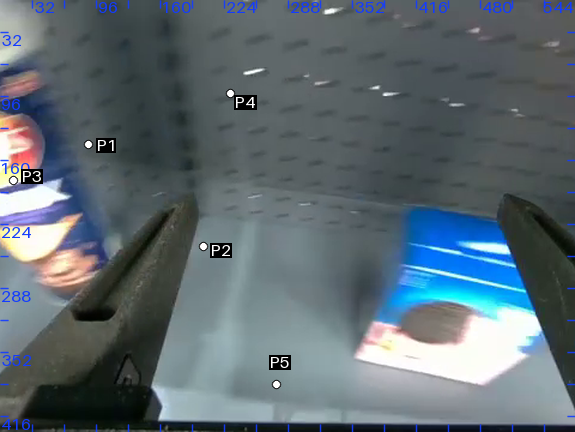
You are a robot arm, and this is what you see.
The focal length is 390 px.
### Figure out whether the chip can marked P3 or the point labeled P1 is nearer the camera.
chip can marked P3

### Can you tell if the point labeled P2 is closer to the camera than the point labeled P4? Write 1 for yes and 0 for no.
0

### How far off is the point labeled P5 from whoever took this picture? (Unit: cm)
30

